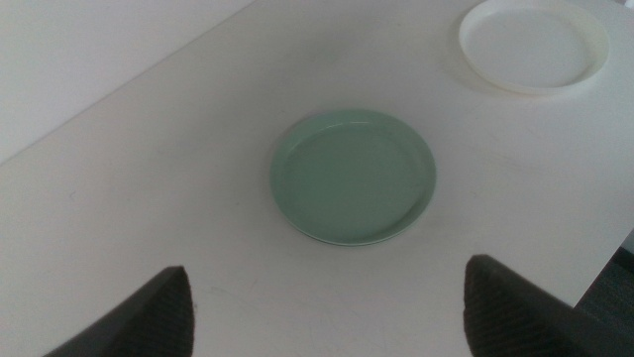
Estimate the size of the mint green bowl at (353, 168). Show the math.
Real size ≈ 18.9 cm
Edge pixels: (270, 178), (435, 178)
Apparent size = 435 − 270 = 165 px
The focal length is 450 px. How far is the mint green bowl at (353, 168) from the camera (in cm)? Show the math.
Depth = focal length × real size ÷ apparent size = 450 × 18.9 ÷ 165 = 51.5 cm
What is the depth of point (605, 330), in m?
0.079
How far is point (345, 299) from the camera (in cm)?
44.5
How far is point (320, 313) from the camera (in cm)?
44.0
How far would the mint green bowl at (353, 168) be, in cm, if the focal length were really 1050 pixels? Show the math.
Depth = focal length × real size ÷ apparent size = 1050 × 18.9 ÷ 165 = 120.3 cm
